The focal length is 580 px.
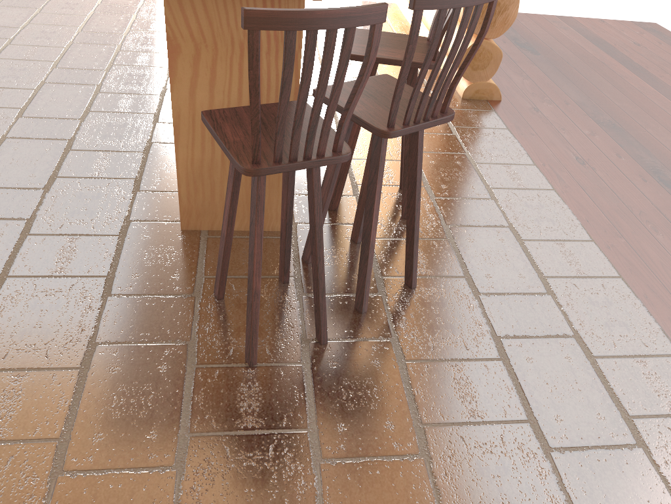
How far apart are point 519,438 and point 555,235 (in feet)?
4.65

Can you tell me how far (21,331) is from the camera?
88.4 inches

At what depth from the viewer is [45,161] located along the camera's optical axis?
3.23 meters

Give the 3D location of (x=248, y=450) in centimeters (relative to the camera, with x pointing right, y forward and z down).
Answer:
(-29, 194, 66)

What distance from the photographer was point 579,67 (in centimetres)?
544

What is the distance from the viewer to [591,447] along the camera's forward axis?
2.09 m

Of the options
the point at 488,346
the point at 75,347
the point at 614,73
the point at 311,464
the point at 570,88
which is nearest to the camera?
the point at 311,464

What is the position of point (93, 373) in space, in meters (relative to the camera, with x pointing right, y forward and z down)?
(-0.88, 2.12, 0.44)

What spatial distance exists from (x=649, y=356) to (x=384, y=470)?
4.37 ft

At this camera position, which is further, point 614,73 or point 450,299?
point 614,73

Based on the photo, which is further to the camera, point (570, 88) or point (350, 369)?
point (570, 88)

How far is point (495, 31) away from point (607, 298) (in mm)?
2362

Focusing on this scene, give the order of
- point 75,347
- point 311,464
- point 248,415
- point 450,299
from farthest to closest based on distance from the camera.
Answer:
point 450,299 > point 75,347 > point 248,415 > point 311,464

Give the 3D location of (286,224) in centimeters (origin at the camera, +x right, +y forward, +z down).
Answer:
(-20, 235, -11)

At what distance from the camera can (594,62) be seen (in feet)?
18.4

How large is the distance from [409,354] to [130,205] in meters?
1.62

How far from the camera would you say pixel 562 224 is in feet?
10.7

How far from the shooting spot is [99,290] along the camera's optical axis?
2.47 metres

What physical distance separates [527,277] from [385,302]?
76 cm

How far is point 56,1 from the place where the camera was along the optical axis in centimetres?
543

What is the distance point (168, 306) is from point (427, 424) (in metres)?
1.15

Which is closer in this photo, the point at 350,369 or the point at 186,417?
the point at 186,417

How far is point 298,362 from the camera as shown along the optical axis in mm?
2262
